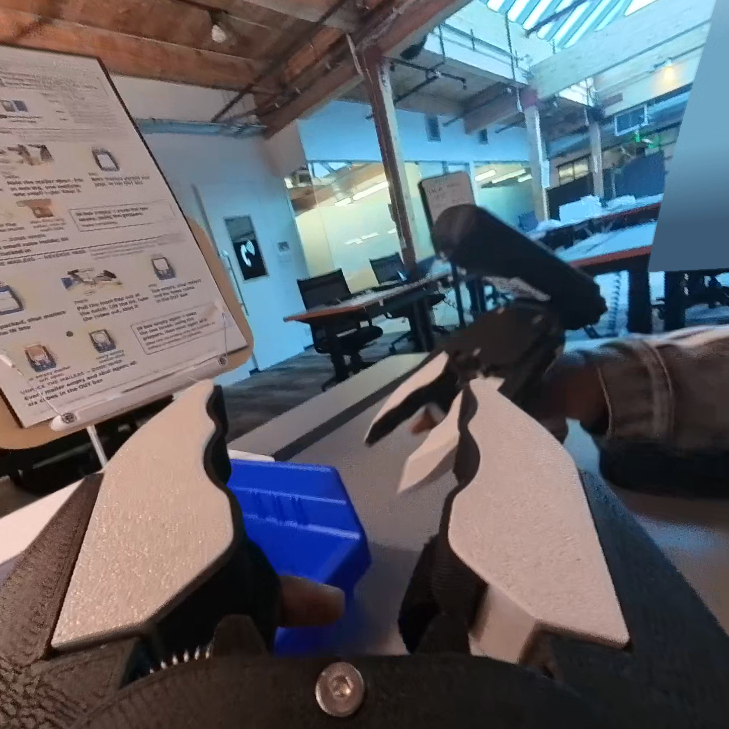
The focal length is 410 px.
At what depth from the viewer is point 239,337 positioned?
590 mm

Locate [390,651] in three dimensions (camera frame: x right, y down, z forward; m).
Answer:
(0.016, 0.183, 0.237)

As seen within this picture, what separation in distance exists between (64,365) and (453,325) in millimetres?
4418

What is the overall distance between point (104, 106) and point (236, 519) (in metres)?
0.70

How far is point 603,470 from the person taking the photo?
0.37 metres

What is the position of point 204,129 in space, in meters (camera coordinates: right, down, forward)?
(-1.878, -2.673, 4.989)

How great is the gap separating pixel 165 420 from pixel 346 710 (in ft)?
0.26

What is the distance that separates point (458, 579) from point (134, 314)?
0.54m

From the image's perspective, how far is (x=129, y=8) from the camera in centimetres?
372.3

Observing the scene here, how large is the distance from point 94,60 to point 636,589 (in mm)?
795

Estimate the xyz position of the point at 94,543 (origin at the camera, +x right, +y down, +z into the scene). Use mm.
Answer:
(-48, 32, 66)

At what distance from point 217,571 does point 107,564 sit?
0.74 inches

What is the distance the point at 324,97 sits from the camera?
5.17m

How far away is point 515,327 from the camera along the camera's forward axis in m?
0.28

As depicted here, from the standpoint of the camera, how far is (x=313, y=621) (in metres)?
0.12

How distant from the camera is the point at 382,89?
4748mm

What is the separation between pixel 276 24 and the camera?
15.042ft

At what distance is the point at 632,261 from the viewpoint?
169.8 centimetres
